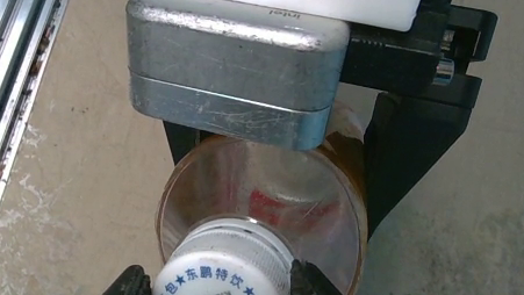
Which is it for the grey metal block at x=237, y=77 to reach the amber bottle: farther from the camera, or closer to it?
farther
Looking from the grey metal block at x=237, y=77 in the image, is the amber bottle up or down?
down
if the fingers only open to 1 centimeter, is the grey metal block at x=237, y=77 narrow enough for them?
nope
